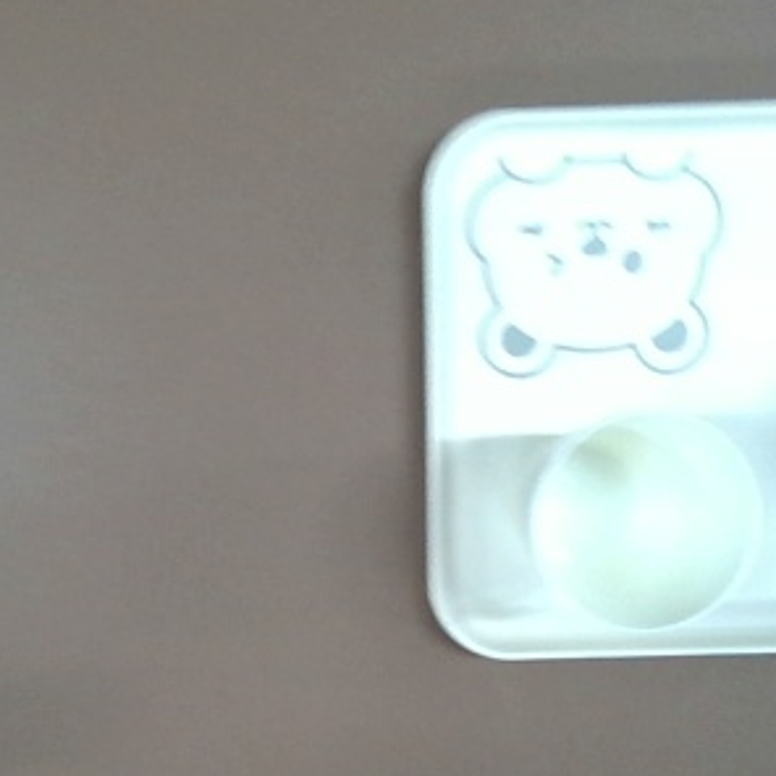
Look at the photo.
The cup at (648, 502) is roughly 3.9 inches across.
